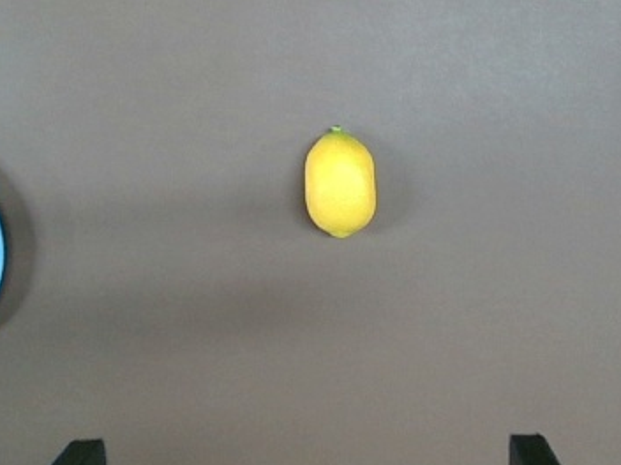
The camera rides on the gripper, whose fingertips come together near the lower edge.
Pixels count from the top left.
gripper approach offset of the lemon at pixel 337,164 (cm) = 39
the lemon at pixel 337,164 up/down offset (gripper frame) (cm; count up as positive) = 4
